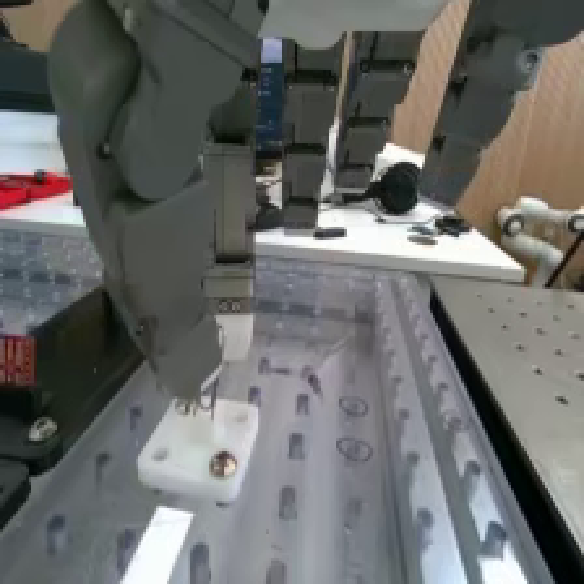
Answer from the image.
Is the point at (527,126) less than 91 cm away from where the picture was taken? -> No.
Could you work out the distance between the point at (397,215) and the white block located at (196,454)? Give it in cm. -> 82.5 cm.
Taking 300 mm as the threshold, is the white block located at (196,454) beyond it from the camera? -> No.
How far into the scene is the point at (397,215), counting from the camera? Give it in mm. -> 884 mm.
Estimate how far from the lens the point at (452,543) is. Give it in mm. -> 121 mm.
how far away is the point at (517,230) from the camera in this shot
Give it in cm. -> 219.8 cm.
